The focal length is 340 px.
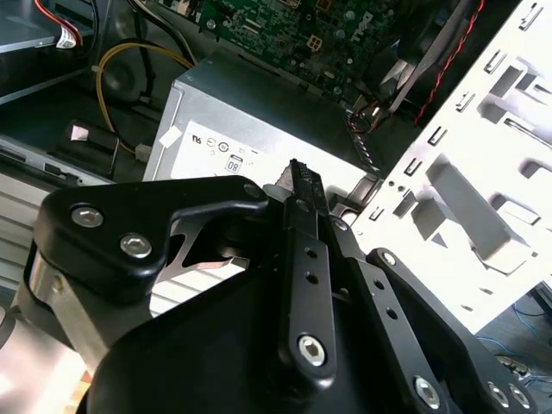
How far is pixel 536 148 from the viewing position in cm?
36.3

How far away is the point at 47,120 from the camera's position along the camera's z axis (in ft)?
0.850

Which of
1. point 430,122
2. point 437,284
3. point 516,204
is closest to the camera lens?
point 430,122

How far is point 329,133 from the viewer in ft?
0.818

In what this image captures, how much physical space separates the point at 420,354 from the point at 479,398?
17 millimetres

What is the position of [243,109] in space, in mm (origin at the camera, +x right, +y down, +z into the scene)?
(-19, -57, 206)

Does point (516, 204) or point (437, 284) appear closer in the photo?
point (516, 204)

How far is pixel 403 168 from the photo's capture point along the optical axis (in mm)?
203

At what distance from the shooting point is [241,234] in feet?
0.366

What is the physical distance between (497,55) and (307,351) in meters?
0.178

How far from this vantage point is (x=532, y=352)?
70.43 inches

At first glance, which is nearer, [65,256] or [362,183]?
[65,256]

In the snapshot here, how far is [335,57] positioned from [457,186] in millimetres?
181

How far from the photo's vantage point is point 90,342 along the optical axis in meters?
0.067

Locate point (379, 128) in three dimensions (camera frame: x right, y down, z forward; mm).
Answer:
(82, -59, 269)

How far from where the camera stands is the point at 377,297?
88 mm

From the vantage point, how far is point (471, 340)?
0.298 ft

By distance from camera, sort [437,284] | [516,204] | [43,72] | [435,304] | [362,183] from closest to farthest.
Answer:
1. [435,304]
2. [362,183]
3. [43,72]
4. [516,204]
5. [437,284]

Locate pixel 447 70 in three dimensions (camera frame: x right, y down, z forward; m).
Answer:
(0.092, -0.072, 0.181)

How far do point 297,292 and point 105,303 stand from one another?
4.1 centimetres

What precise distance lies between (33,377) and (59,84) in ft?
1.062

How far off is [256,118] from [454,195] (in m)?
0.248

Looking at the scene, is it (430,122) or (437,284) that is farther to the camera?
(437,284)
